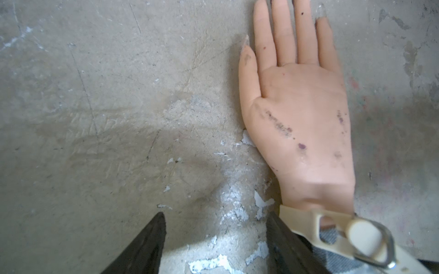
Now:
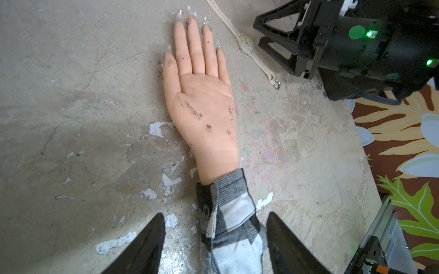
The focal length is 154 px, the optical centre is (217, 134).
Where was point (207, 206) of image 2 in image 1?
moved
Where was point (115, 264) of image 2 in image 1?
on the gripper
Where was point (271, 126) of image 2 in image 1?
[387, 139]
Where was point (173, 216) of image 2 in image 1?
[264, 244]
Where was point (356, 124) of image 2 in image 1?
out of view
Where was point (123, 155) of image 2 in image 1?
[216, 165]
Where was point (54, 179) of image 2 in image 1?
[156, 186]
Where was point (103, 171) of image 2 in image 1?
[198, 182]
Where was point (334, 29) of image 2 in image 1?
moved
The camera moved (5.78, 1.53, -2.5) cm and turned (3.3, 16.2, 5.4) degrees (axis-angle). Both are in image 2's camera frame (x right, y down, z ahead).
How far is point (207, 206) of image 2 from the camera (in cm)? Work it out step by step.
Match in image 1: it moved, so can't triangulate
Depth by eye ≈ 14.9 cm
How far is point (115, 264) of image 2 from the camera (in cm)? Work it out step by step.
Match in image 1: it moves with the camera, so can't triangulate
Depth by eye ≈ 6.0 cm
